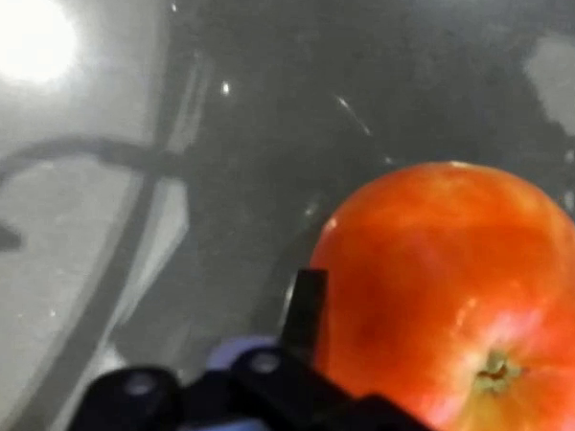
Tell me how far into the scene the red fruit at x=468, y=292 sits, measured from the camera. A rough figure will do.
151 millimeters
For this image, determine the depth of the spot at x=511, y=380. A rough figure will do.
155 millimeters
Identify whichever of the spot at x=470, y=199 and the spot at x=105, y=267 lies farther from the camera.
the spot at x=105, y=267
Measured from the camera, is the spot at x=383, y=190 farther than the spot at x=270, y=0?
nope
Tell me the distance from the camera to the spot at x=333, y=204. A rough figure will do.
230 millimeters
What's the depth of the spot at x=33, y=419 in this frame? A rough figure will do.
229 millimeters
